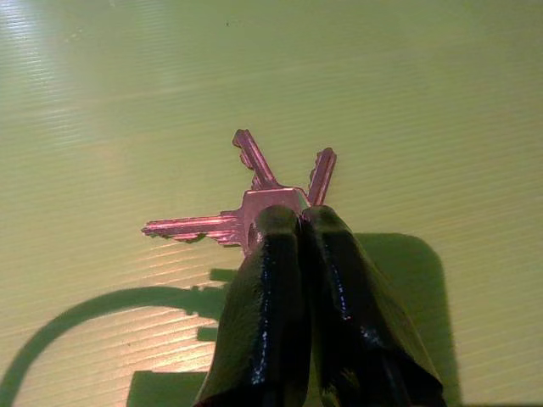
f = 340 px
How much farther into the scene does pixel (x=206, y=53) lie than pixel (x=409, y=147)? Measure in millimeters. 23
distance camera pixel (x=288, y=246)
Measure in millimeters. 75
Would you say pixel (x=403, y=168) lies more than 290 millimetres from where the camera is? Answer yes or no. no
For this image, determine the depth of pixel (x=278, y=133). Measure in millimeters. 137
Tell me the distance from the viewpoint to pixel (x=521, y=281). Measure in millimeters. 113
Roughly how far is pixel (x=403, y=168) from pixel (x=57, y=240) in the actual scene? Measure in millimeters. 126
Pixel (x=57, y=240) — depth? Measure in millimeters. 114
